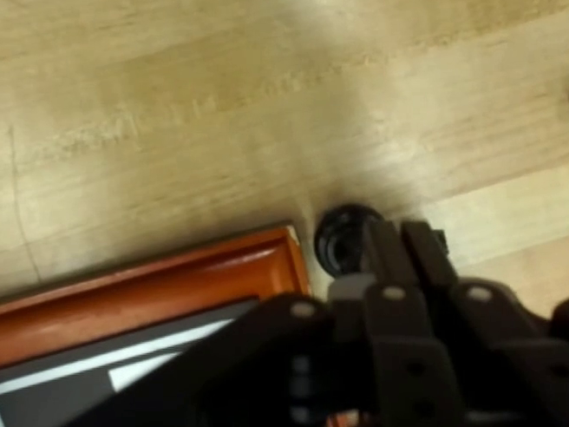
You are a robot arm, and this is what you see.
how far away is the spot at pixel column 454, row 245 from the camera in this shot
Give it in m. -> 0.232
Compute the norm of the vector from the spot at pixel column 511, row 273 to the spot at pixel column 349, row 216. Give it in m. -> 0.065
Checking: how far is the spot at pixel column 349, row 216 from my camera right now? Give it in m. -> 0.224
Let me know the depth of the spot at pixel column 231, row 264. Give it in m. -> 0.212
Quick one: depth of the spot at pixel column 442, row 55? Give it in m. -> 0.220
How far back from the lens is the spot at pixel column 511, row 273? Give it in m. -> 0.234
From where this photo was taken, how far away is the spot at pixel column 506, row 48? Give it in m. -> 0.221
